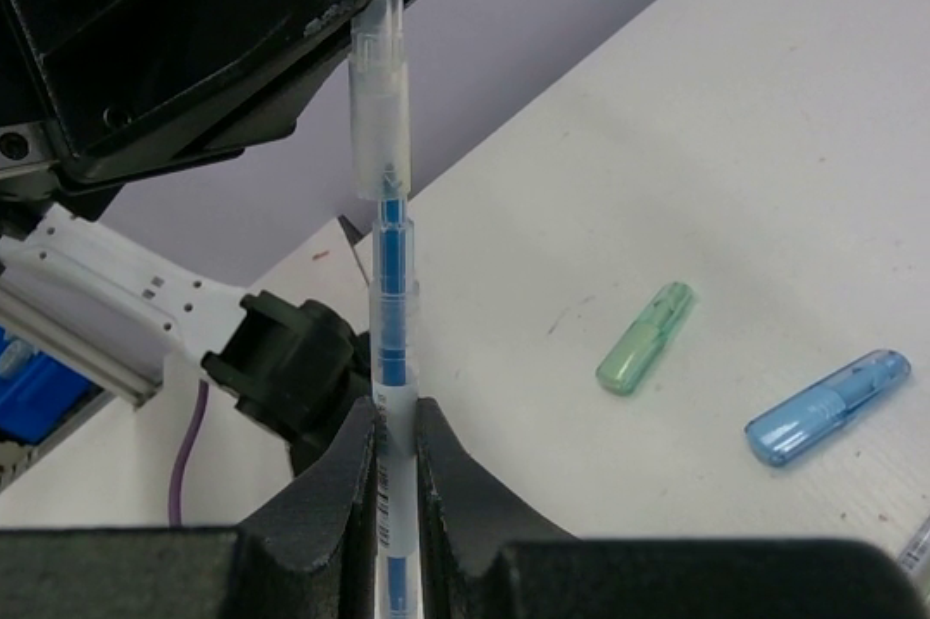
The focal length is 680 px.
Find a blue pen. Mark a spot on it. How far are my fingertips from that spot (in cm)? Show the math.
Where the fingertips would meet: at (399, 402), depth ~ 14.9 cm
Blue pen: at (780, 435), depth ~ 34.8 cm
Forward = object depth - fingertip depth = 34.8 - 14.9 = 19.9 cm
Right of the fingertips ~ 19.5 cm
Down from the fingertips ~ 4.1 cm
Distance = sqrt(forward**2 + right**2 + down**2) = sqrt(19.9**2 + 19.5**2 + 4.1**2) = 28.2 cm
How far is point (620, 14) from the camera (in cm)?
69.0
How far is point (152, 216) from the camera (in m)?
0.683
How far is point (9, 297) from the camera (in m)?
0.663
